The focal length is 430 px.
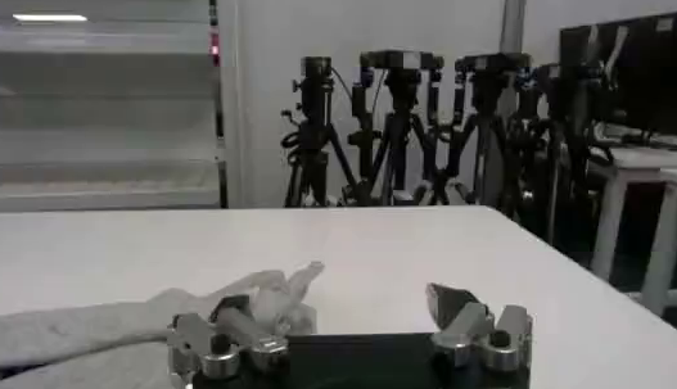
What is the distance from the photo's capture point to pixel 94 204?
1030mm

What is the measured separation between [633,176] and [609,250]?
0.804ft

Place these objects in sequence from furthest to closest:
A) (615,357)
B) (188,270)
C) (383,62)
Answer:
(383,62) > (188,270) > (615,357)

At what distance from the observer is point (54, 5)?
4.202 feet

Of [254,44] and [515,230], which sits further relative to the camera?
[254,44]

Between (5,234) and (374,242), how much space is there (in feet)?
1.68

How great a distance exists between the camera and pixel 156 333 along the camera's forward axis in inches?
13.81

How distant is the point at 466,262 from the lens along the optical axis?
1.695 feet

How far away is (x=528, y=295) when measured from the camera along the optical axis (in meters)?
0.44

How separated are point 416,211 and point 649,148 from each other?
4.052ft

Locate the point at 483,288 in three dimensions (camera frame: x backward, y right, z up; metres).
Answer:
(-0.452, 0.155, -0.100)

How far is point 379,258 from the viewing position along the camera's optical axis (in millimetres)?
523

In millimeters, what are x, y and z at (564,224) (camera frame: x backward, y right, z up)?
(-1379, 736, -96)

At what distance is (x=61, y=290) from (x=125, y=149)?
3.442 feet

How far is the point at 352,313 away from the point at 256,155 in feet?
4.15

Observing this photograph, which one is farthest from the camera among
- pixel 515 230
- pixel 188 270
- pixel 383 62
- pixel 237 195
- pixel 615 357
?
pixel 237 195

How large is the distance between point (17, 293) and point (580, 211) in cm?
141.0

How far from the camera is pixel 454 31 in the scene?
1686 mm

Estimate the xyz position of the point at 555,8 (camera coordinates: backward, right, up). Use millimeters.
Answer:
(-1736, 879, 752)

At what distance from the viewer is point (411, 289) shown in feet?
1.48

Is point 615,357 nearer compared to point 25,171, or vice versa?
point 615,357

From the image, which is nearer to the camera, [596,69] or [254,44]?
[596,69]

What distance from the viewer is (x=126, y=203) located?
1.04 metres
